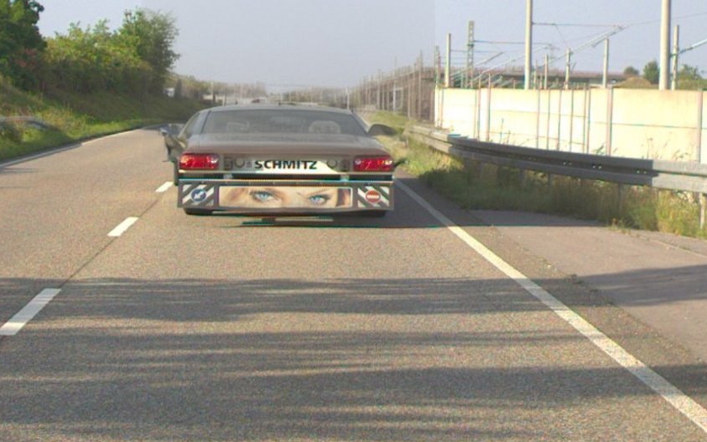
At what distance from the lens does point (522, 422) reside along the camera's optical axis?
1266cm

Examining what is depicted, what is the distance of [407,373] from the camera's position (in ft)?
48.6

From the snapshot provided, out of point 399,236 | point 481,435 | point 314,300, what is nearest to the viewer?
point 481,435

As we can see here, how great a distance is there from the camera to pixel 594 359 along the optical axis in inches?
612

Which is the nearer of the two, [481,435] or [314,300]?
[481,435]

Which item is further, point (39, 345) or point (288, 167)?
point (288, 167)

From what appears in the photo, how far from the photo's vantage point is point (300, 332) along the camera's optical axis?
17.0m

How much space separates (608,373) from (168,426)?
10.5ft

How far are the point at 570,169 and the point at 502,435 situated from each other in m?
26.0

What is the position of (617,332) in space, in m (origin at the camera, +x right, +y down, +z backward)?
(1.57, 0.65, -17.23)

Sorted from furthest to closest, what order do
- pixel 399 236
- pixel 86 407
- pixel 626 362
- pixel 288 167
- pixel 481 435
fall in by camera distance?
pixel 288 167
pixel 399 236
pixel 626 362
pixel 86 407
pixel 481 435

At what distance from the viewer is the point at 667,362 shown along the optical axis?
15.4 meters

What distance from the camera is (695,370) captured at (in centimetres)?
1489

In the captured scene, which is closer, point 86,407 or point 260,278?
point 86,407

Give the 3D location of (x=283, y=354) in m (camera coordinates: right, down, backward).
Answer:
(-0.39, 0.72, -15.84)

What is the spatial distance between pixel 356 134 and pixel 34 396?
18.8 metres

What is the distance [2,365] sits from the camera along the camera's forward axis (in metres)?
14.9

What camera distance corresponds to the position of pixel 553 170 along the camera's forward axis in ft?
133

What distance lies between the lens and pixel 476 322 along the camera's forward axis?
18.0 metres

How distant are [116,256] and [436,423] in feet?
38.2

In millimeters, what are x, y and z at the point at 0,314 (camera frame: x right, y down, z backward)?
(-2200, 579, -17963)

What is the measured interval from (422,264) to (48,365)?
8789 millimetres

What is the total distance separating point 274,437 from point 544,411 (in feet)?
5.26
